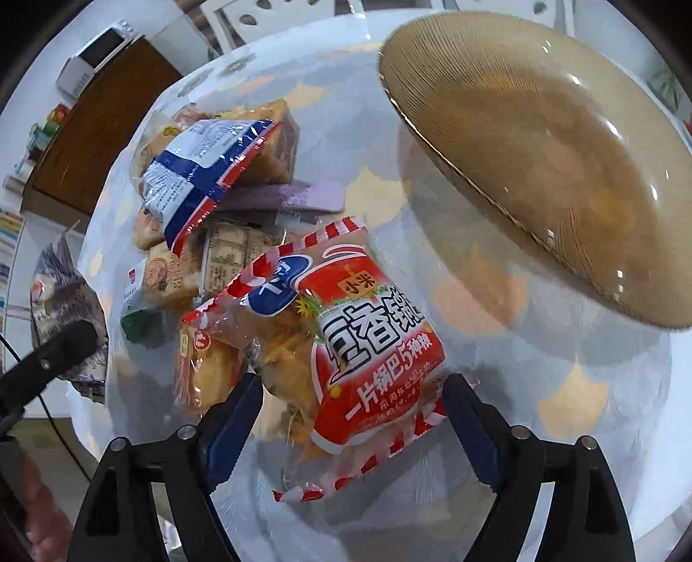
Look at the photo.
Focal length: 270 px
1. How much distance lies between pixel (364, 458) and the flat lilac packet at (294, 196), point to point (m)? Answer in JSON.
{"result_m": 0.167}
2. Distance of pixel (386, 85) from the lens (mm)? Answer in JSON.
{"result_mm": 106}
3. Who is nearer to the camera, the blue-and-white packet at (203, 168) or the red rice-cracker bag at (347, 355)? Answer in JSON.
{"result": "red rice-cracker bag"}
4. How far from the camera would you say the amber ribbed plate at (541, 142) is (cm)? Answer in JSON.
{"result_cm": 13.9}
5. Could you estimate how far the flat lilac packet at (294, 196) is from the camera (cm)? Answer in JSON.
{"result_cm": 17.8}
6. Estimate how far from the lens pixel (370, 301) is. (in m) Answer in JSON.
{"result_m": 0.104}
